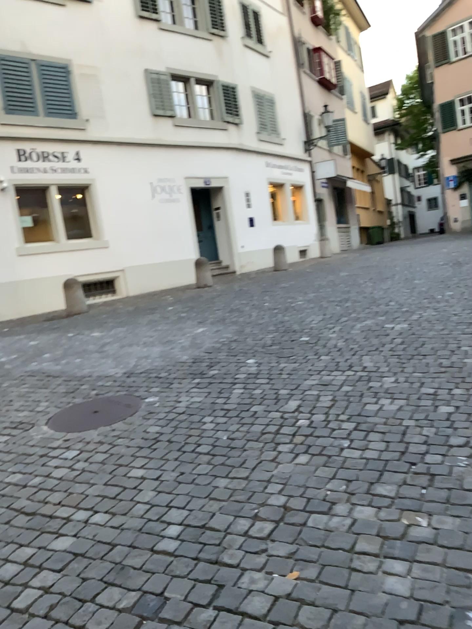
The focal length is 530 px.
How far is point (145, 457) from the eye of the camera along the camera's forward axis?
3.20 meters

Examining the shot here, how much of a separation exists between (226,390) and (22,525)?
6.34ft

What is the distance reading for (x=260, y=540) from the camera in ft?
7.24

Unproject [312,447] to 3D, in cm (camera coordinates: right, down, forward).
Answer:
(44, 79, 300)

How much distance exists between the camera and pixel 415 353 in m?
4.32

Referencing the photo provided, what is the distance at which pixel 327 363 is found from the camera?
4492mm

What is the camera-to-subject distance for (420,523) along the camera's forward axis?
2148mm

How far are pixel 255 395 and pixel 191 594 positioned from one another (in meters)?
2.14

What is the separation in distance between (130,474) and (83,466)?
379mm

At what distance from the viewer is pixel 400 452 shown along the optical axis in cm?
276

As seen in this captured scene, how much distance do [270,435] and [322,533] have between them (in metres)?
1.09

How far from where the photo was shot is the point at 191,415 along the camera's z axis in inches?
150

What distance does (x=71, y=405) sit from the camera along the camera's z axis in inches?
173

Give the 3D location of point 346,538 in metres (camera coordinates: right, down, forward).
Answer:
(0.45, 0.93, 2.13)

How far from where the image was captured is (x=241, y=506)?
98.3 inches

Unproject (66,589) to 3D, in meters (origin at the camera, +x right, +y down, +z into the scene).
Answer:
(-0.67, 1.12, 2.09)

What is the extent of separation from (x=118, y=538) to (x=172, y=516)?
0.26 metres
